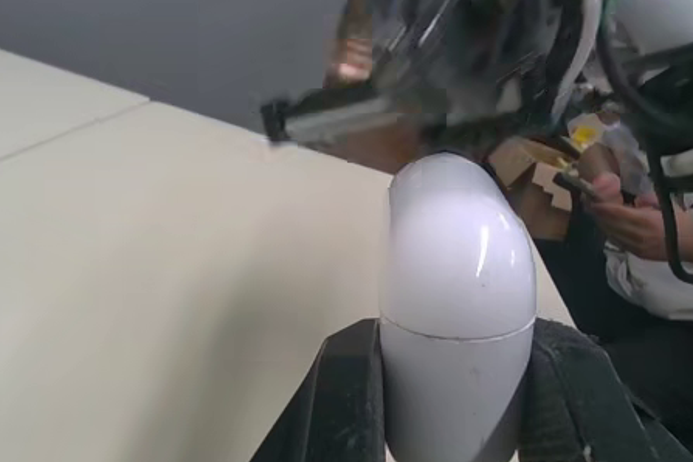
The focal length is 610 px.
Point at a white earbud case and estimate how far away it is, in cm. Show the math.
Position in the image: (458, 310)
Endpoints: (379, 317), (531, 330)
Apparent size = sqrt((531 - 379)^2 + (330 - 317)^2) = 153 px
Real size ≈ 2.0 cm
Depth = focal length * real size / apparent size = 610 * 2.0 / 153 = 8.0 cm
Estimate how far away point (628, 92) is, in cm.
23.5
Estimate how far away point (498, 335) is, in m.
0.08
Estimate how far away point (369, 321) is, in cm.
8.8
